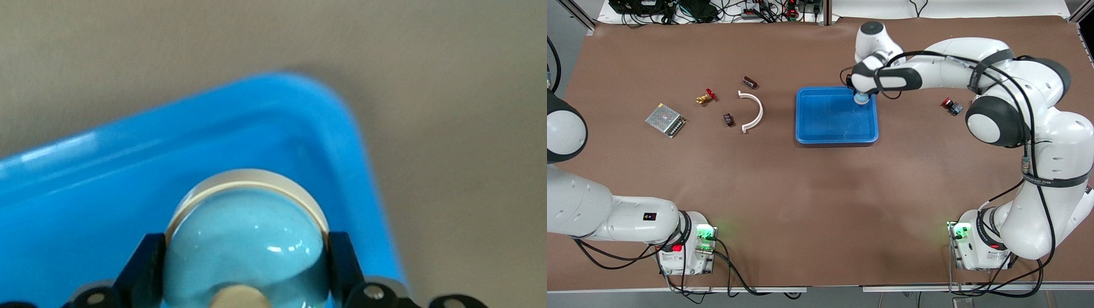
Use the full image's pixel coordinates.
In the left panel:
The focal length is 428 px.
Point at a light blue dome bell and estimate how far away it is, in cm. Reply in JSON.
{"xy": [246, 230], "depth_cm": 13.4}
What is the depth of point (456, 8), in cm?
20.8
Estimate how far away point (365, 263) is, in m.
0.19
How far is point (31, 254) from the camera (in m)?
0.21
